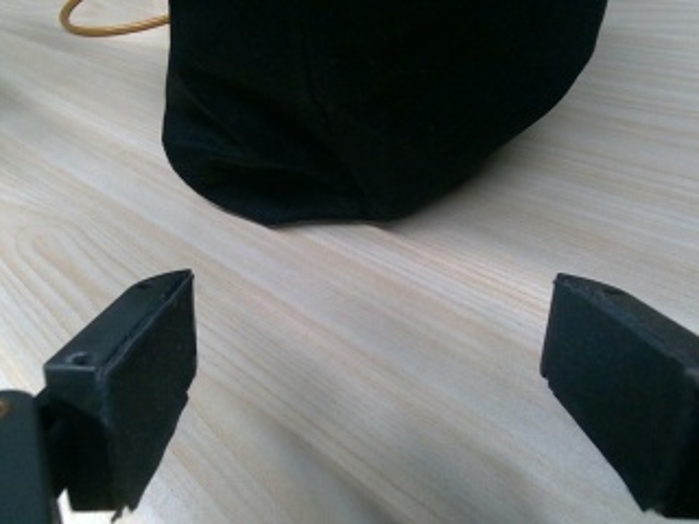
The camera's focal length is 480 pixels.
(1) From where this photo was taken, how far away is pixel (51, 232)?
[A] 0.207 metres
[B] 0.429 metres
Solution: [A]
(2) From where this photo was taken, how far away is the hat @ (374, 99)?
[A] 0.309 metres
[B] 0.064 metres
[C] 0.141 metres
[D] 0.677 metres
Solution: [C]
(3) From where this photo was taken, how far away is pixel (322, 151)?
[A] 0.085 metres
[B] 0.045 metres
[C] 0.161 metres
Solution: [C]
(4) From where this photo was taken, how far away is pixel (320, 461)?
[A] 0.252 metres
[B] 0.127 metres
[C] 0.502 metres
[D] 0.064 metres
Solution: [B]
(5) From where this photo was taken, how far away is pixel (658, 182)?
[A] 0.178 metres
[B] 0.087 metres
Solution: [A]
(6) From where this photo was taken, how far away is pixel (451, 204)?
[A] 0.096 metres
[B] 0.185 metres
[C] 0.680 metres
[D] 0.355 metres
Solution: [B]
